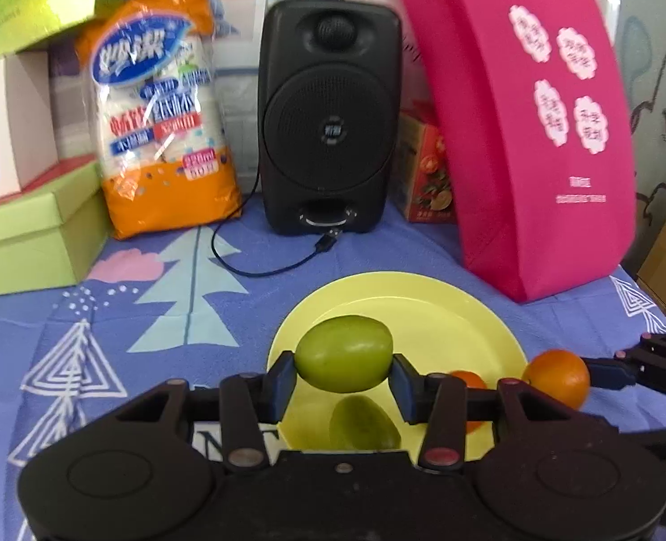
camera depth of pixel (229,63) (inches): 12.5
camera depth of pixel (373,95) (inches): 10.2
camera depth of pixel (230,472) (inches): 2.1
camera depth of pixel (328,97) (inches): 10.0
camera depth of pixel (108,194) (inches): 10.8
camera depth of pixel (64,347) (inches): 7.8
